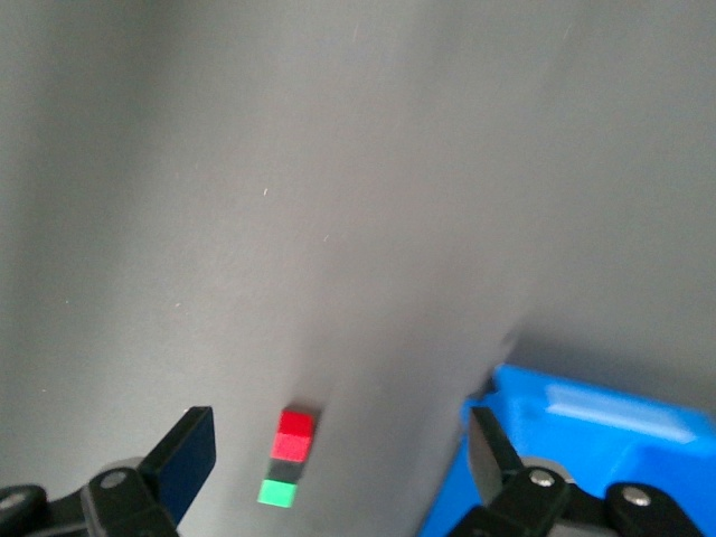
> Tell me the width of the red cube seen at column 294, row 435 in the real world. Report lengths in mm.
38 mm
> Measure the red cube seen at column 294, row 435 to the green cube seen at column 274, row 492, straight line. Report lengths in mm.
85 mm
